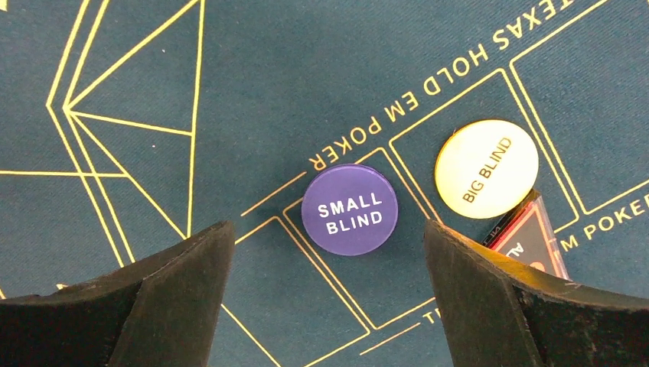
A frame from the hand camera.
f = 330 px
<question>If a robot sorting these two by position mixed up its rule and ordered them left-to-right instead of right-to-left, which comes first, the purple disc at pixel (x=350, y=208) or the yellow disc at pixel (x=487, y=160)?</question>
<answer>The purple disc</answer>
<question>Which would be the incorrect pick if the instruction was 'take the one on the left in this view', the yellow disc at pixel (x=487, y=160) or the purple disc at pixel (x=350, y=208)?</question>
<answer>The yellow disc</answer>
